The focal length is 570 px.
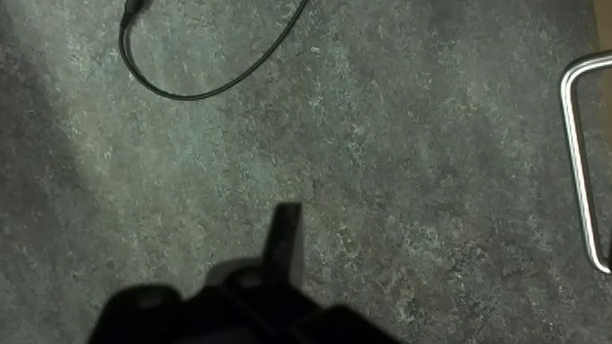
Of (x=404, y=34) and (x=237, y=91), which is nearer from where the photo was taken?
(x=404, y=34)

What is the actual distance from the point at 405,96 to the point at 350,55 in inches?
5.20

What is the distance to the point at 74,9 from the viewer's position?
122.0cm

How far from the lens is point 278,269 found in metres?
0.124

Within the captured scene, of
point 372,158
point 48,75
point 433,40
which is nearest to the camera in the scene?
point 433,40

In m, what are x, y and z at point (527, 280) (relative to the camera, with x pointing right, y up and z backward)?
(0.455, -0.223, -1.163)

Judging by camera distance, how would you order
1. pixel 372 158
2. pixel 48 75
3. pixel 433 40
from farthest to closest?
pixel 48 75 → pixel 372 158 → pixel 433 40

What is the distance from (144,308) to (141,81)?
1.208 m

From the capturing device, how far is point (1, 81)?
135.8cm

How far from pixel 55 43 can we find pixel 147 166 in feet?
1.079

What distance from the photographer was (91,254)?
1525 millimetres

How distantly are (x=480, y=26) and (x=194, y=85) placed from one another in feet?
1.946

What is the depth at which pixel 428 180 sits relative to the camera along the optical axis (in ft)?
3.764

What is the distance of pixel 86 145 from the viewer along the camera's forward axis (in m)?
1.373

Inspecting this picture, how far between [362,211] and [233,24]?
46.8 cm

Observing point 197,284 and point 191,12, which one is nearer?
point 191,12

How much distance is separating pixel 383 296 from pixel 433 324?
0.416 ft

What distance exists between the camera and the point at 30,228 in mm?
1543

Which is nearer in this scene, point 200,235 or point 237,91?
point 237,91

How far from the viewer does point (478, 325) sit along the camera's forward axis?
1250 mm

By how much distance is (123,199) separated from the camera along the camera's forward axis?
55.66 inches

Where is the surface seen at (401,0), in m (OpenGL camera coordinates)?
(0.173, 0.310, -1.014)

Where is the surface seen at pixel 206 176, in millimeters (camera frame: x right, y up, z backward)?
(-223, -9, -1310)
